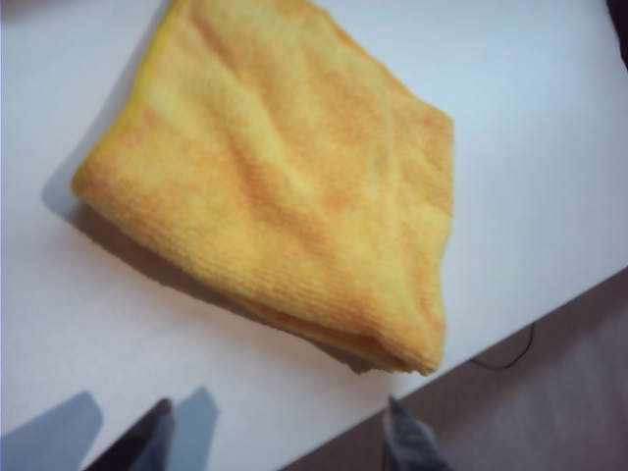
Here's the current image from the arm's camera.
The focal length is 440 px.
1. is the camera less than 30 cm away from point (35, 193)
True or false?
True.
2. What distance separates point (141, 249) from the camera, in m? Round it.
0.15
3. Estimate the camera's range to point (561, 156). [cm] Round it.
41
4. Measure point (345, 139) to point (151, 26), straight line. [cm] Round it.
9
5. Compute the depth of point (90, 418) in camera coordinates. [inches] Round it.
5
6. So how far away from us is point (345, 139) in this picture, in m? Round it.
0.20
